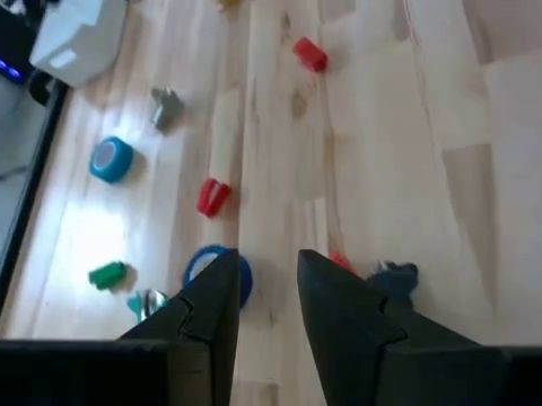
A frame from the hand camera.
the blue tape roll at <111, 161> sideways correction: Left by 17 centimetres
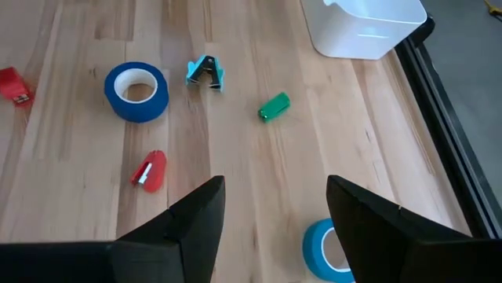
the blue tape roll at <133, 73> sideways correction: Left by 14 centimetres
